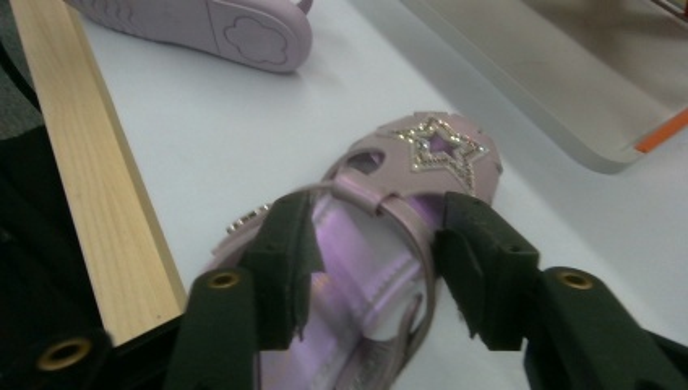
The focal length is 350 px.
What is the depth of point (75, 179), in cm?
19.3
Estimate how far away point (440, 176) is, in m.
0.130
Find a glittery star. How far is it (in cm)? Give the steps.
Position in the image: (443, 150)
Edge pixels: (392, 131), (471, 163)
Size in the image = sqrt((471 - 392)^2 + (163 - 131)^2) = 85 px
Physical size ≈ 3.5 cm
Distance = focal length * physical size / size in the image = 350 * 3.5 / 85 = 14.4 cm
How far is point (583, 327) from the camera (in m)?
0.055
